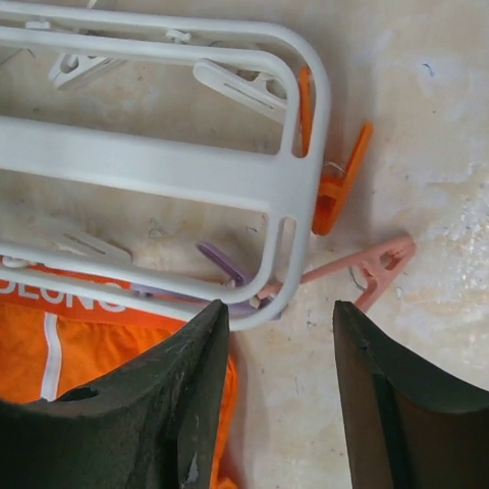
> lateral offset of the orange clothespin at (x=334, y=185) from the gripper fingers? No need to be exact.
Right 2 cm
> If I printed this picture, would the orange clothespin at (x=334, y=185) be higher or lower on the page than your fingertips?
Higher
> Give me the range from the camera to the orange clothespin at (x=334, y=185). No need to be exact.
21 cm
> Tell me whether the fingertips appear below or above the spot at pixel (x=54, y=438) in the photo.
Above
